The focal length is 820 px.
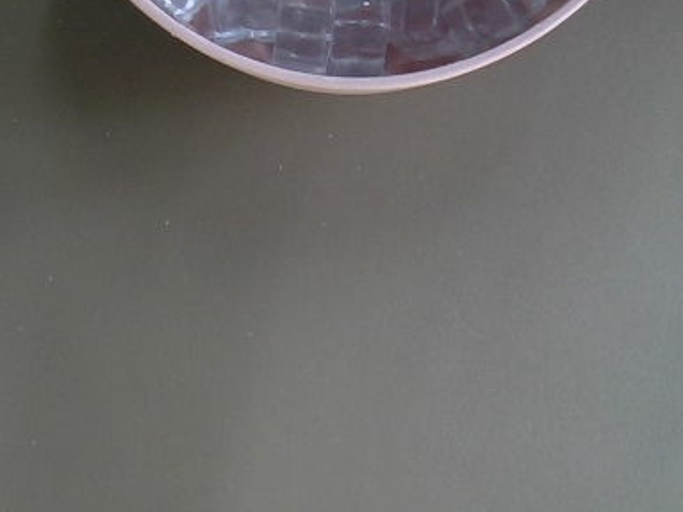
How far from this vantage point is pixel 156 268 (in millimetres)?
343

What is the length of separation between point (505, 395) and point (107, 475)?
0.171 m

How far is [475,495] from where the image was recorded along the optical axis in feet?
1.130

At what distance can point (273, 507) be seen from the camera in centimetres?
34.1

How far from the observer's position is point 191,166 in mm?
345

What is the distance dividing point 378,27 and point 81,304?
164mm

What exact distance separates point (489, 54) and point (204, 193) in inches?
5.64

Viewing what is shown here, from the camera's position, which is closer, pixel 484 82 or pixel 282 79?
pixel 282 79

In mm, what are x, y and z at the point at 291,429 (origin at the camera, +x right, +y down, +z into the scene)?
(-21, 73, 342)

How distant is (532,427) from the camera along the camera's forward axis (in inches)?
13.63

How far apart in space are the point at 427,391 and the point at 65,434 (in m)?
0.154

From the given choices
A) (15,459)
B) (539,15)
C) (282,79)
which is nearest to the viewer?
(282,79)

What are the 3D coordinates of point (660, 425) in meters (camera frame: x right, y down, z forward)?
(0.132, 0.071, 0.348)

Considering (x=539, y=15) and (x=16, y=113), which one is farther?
(x=16, y=113)

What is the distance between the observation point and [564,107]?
13.84 inches

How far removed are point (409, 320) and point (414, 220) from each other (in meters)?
0.042

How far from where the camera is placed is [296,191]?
1.135ft

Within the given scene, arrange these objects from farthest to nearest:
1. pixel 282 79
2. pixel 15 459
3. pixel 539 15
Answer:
1. pixel 15 459
2. pixel 539 15
3. pixel 282 79

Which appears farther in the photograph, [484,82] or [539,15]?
[484,82]

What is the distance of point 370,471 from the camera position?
13.51 inches

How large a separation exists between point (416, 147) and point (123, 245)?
5.06 inches

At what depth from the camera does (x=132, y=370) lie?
1.118ft

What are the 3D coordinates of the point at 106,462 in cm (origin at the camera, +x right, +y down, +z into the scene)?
(-10.0, 8.8, 33.9)
